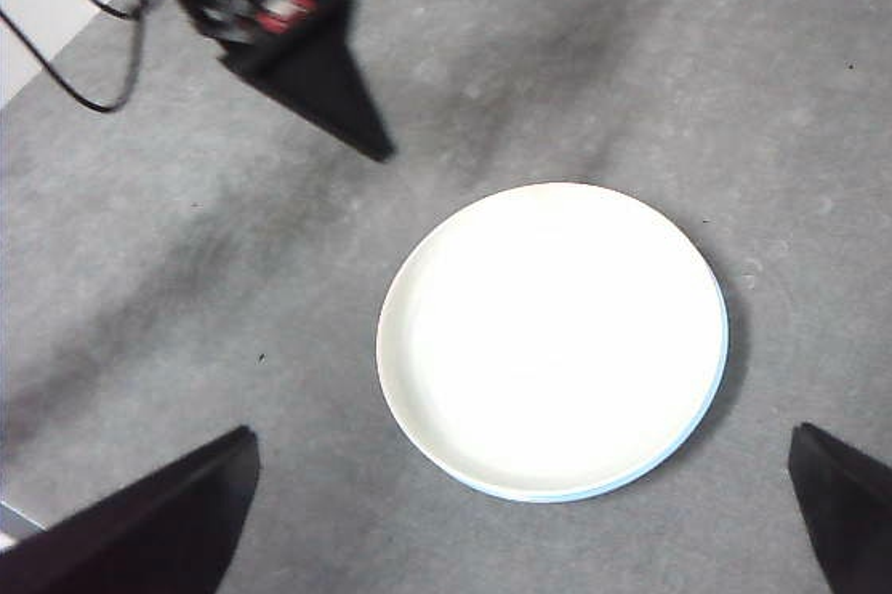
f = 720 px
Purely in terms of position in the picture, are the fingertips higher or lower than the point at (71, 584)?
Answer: higher
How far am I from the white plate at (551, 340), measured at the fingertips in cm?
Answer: 32.3
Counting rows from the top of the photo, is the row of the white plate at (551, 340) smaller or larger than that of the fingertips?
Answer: smaller
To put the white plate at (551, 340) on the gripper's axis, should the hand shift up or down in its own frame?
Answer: down
